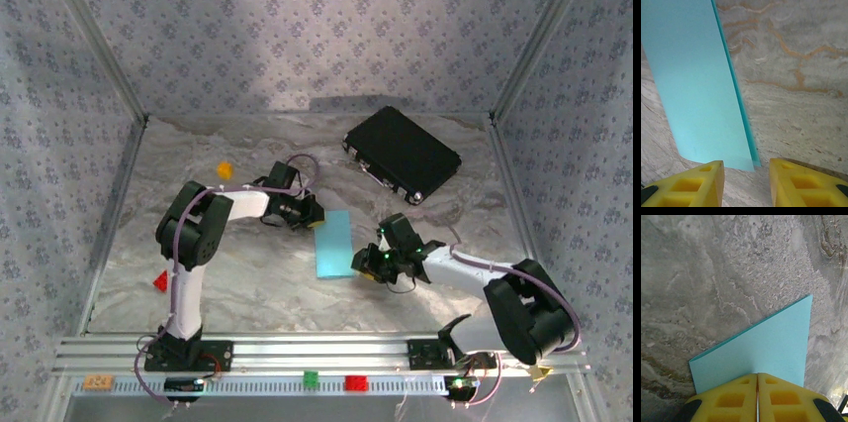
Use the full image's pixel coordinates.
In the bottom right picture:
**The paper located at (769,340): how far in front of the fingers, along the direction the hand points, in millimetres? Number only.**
13

